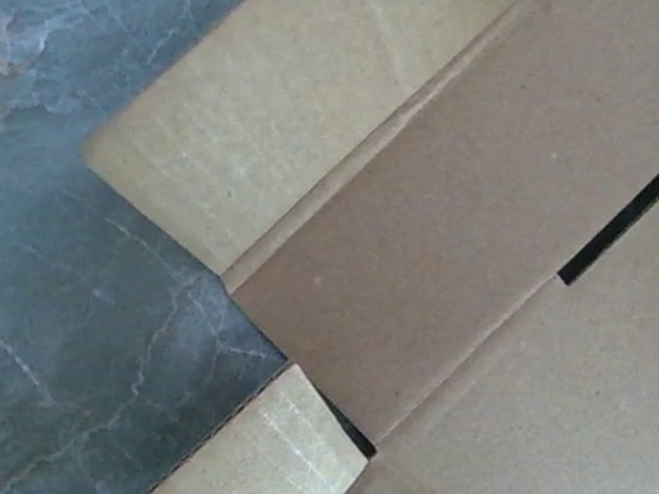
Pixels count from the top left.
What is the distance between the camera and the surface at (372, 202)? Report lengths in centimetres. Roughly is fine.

13cm

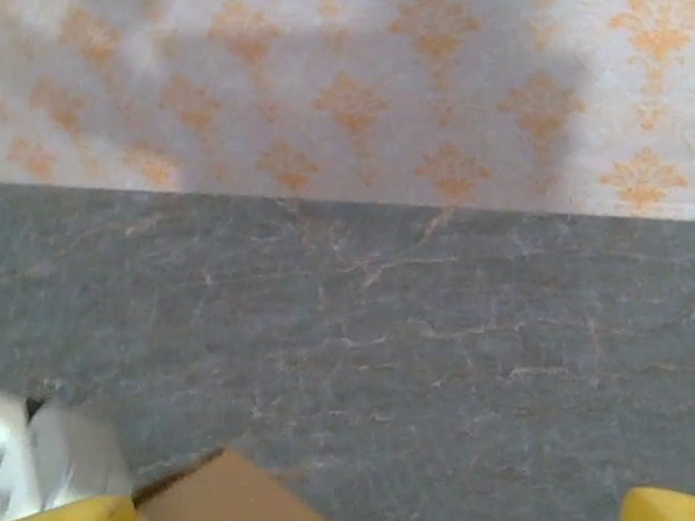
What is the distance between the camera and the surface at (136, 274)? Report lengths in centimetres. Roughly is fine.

59cm

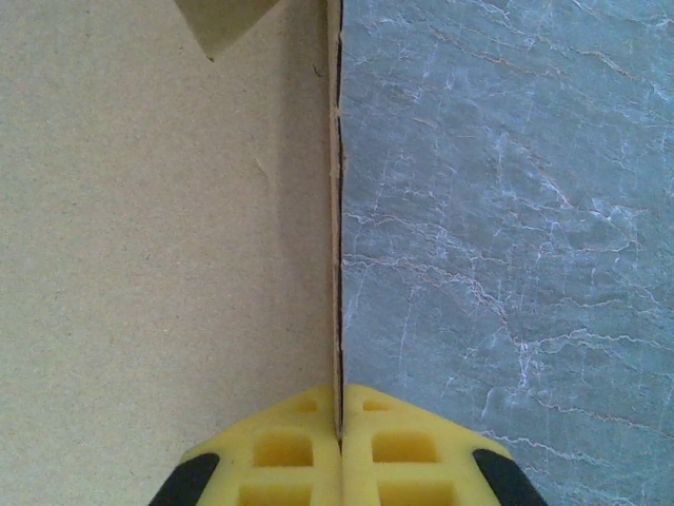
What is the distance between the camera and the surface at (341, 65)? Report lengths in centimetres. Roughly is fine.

19cm

